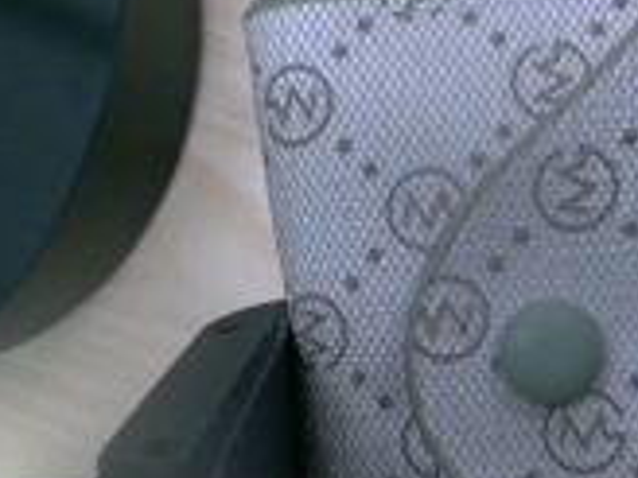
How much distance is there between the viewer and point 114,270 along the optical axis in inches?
7.46

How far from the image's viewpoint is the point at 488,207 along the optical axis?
0.080 metres

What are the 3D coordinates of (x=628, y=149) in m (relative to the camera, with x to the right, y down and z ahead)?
(0.029, -0.008, 0.076)

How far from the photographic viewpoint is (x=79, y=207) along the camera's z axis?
0.163 m

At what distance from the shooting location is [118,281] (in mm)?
190

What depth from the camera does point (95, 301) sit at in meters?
0.192

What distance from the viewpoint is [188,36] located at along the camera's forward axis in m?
0.176

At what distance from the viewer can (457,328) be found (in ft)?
0.266

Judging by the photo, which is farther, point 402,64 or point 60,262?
point 60,262

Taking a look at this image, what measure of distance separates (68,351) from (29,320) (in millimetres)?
18

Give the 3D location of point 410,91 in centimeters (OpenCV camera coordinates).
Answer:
(0.9, -1.4, 8.2)

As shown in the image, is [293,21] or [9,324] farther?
[9,324]

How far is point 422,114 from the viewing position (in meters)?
0.081

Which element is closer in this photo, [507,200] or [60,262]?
[507,200]

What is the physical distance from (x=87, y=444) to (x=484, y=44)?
0.145m

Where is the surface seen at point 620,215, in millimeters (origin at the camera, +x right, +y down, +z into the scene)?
(28, -2, 77)

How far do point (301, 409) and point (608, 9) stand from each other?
0.167 feet

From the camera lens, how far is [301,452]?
0.302 ft

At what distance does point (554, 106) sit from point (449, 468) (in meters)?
0.037

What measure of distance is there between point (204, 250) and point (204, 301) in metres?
0.011

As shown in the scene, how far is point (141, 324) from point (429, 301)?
11.7 centimetres
